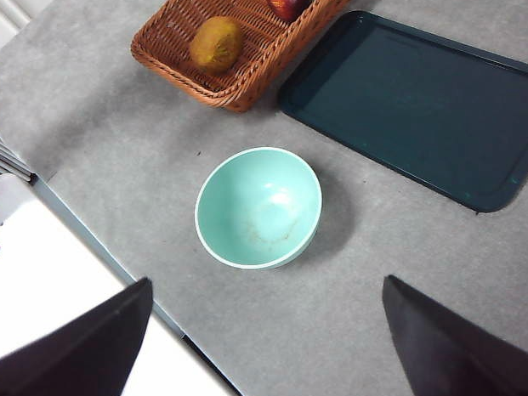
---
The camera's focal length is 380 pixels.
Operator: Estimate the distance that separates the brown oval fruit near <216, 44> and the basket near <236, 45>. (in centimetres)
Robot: 2.6 cm.
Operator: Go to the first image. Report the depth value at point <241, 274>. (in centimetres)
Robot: 38.1 cm.
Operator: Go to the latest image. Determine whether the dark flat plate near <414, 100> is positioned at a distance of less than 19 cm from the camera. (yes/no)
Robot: No.
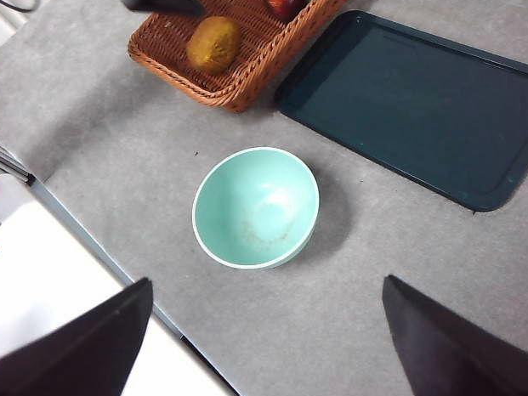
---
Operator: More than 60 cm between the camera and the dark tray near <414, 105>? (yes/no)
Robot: No.
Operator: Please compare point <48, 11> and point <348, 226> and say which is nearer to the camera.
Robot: Point <348, 226>.
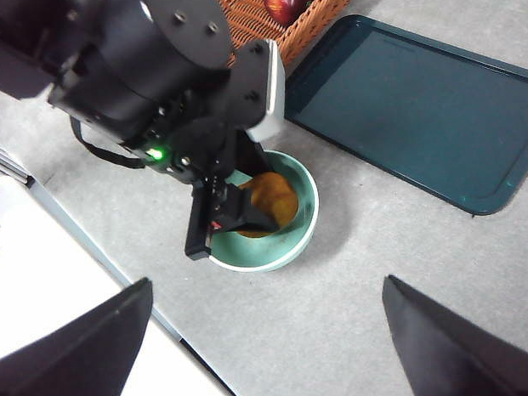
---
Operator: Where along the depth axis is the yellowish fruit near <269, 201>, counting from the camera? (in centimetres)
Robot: 33.3 cm.
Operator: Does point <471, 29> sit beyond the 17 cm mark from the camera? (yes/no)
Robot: Yes.
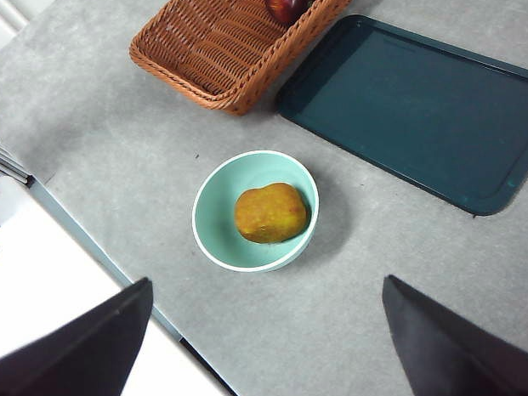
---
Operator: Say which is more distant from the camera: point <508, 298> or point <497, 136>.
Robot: Point <497, 136>.
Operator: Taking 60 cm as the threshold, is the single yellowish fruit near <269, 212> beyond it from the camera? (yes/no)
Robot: No.
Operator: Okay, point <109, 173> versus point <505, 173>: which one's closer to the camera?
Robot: Point <505, 173>.
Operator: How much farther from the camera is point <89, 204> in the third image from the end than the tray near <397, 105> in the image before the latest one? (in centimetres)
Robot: 6.4 cm.
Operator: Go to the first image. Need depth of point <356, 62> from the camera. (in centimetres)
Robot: 44.2 cm.
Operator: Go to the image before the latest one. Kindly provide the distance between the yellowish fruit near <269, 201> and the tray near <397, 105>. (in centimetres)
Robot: 18.5 cm.
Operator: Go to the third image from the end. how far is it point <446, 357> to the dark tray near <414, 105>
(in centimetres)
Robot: 35.6 cm.
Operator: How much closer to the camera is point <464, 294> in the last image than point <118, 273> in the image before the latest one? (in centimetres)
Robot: 10.7 cm.
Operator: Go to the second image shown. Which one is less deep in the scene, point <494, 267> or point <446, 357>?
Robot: Point <446, 357>.
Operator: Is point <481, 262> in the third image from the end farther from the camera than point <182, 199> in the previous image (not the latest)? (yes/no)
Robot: No.
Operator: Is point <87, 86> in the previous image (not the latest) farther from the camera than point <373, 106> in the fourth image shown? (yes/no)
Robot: No.
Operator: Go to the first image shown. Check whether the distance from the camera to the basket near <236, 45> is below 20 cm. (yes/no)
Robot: No.
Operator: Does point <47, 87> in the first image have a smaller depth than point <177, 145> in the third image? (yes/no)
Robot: No.
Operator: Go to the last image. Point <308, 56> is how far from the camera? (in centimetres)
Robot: 46.9 cm.
